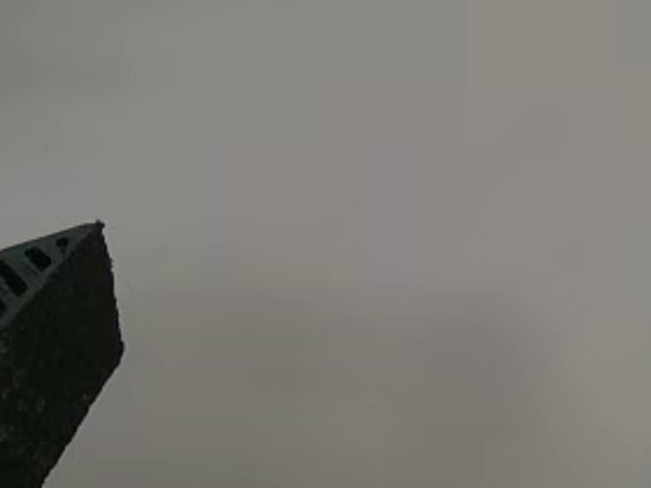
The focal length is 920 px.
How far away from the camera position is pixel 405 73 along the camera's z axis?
0.417 metres

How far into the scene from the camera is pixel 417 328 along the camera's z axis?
32.7 centimetres

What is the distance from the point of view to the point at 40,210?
388 millimetres

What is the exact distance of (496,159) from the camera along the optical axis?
0.376 m

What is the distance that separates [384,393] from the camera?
312mm

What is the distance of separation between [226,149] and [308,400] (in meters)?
0.130

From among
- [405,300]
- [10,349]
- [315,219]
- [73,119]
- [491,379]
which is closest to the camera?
[10,349]

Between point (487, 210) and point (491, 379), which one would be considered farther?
point (487, 210)

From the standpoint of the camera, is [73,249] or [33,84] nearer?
[73,249]

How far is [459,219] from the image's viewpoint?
0.357 metres

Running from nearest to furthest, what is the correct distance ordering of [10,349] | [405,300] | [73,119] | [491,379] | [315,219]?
[10,349] < [491,379] < [405,300] < [315,219] < [73,119]

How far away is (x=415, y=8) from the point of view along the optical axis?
1.466 feet

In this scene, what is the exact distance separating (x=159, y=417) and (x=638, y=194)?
0.200 metres

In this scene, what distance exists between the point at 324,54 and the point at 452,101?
6.8 cm

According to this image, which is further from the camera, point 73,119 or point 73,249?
point 73,119

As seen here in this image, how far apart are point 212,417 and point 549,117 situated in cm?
19.0

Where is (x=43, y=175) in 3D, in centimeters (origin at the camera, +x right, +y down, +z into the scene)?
(-11.5, -2.8, 40.0)

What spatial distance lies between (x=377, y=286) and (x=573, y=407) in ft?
0.281

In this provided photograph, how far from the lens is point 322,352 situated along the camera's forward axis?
0.326 m

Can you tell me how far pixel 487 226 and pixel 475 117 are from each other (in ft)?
0.207

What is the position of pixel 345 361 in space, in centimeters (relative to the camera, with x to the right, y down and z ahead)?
(0.8, 4.1, 32.2)

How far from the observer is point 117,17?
0.467 m

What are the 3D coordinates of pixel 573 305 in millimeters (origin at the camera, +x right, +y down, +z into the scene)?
(90, 22, 324)
